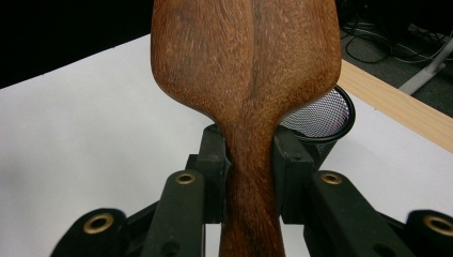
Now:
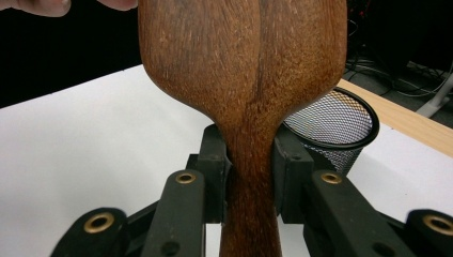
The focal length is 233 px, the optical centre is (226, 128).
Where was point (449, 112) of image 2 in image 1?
[443, 79]
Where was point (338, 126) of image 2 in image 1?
[320, 114]
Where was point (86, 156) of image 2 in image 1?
[85, 140]
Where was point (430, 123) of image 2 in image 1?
[412, 102]
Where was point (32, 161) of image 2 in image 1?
[35, 145]
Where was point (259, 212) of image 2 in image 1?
moved
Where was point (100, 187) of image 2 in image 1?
[102, 170]
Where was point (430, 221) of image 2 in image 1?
on the gripper
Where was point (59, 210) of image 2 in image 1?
[66, 191]
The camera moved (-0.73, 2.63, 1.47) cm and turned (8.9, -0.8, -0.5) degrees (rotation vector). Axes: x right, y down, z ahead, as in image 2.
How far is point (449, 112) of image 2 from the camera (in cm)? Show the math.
In image 1: (443, 79)
Lens distortion: small
With the camera's turn undone = (443, 79) rotated by (-8.9, 0.8, 0.5) degrees = (445, 117)
Disparity in y = 117 - 112 = 5 px, too small to triangulate
Estimated depth ≈ 134.2 cm
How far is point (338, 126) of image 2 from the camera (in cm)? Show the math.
In image 1: (320, 114)
Lens distortion: small
With the camera's turn undone = (320, 114) rotated by (-8.9, 0.8, 0.5) degrees = (324, 151)
Disparity in y = 151 - 126 = 25 px
Pixels from centre = 151 - 128 = 23 px
Depth = (focal length × move down - pixels from centre × move ahead) / disparity = (233 × 2.63 - 23 × 1.47) / 25 = (612.79 - 33.81) / 25 = 578.98 / 25 = 23.2 cm
